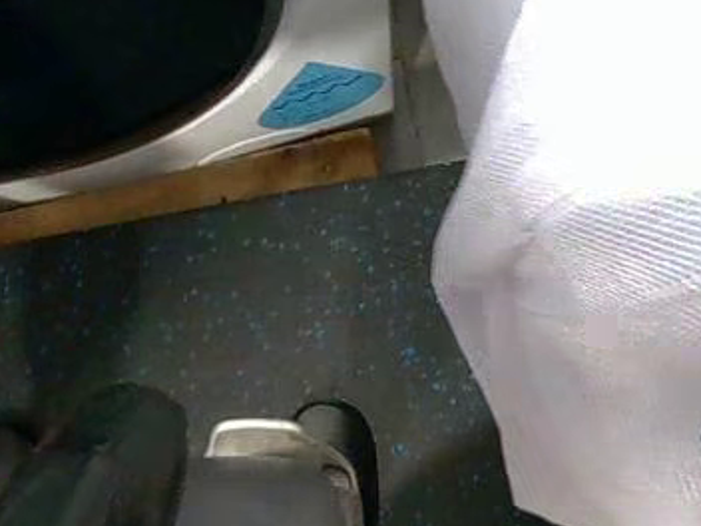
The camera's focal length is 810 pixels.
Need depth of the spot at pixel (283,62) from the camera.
Approximately 21.3 inches.

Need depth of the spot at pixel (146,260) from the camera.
Approximately 25.0 inches.

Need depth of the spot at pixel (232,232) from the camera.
Approximately 24.9 inches.

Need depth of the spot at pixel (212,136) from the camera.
Approximately 25.2 inches.

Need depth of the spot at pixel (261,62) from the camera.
Approximately 20.9 inches.

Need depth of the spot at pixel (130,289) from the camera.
Approximately 24.9 inches.

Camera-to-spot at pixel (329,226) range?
Approximately 24.7 inches.

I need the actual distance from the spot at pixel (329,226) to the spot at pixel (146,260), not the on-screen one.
Approximately 5.8 inches.

